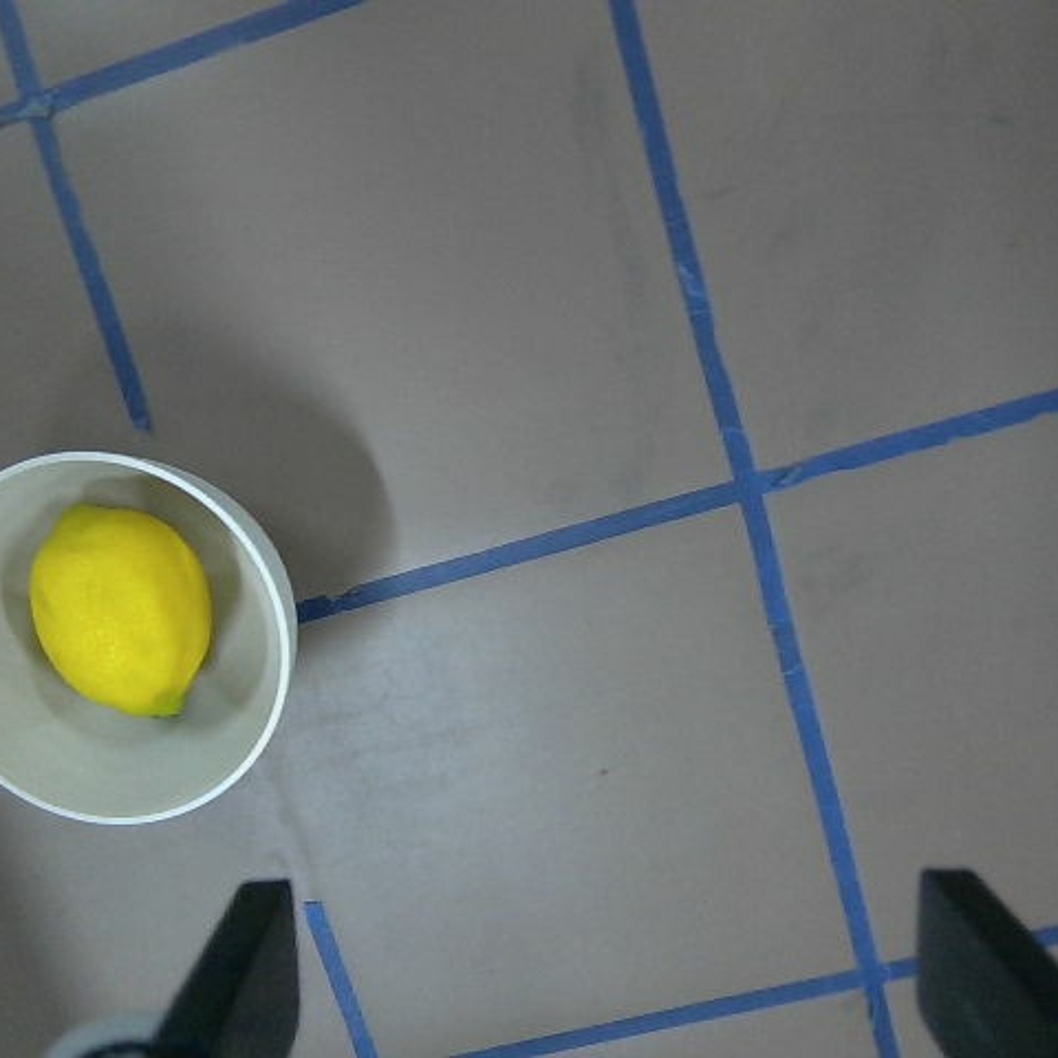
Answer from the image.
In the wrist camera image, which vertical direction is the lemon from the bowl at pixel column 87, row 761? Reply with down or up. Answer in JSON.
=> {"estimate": "up"}
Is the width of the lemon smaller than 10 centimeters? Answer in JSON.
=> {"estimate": true}
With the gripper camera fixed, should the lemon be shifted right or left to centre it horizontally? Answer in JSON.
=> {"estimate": "right"}
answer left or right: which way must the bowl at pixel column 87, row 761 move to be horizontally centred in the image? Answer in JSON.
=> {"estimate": "right"}
